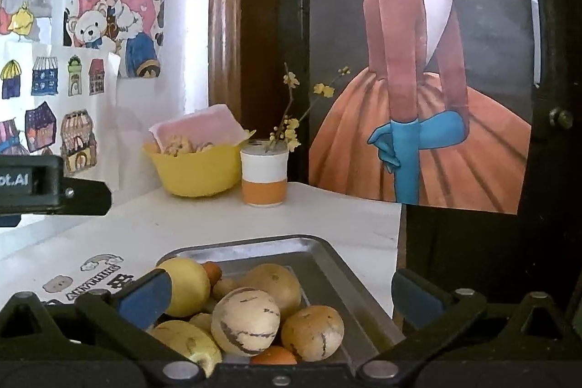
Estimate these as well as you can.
one of the fruits width across - 1.8 inches.
larger camera distance the metal tray or the fruits - The metal tray.
